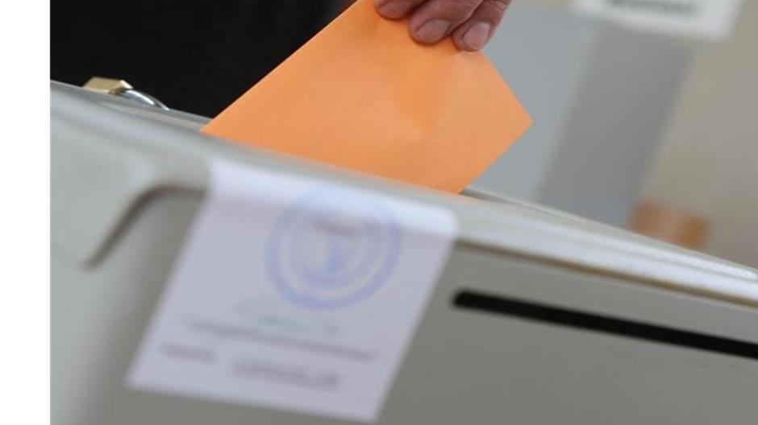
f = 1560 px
Operator: I'd like the distance from the camera to the ballot box slot at 618,325. Reply in plain English.
Robot: 59.2 centimeters from the camera.
Operator: The orange ballot paper is how far from the camera? Reply in plain English.
Robot: Maybe 73.1 centimeters.
Operator: How far does the camera sit from point 460,40? Reply in plain English.
Robot: I'd estimate 78.9 centimeters.
